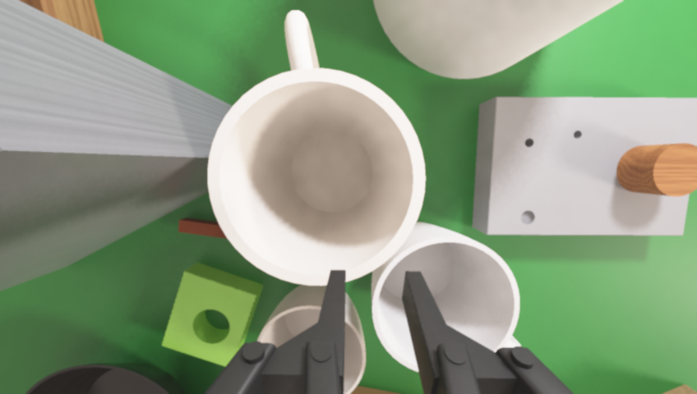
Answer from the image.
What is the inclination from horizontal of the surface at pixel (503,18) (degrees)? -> 90 degrees
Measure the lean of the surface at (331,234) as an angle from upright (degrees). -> 4 degrees
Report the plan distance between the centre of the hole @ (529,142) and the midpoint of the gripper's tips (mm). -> 131 mm
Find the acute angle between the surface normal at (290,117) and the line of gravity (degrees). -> 88 degrees
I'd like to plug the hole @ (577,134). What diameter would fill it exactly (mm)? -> 6 mm
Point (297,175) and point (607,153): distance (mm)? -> 225 mm
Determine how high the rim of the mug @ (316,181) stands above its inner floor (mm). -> 110 mm
